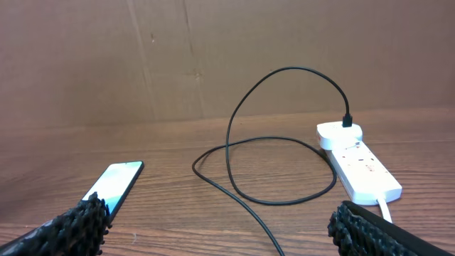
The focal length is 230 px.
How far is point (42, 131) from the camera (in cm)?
73.5
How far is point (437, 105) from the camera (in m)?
0.543
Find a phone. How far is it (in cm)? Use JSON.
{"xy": [112, 185], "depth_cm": 41.0}
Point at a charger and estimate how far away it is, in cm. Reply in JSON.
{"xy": [373, 188], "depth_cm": 30.2}
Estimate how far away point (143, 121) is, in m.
0.688
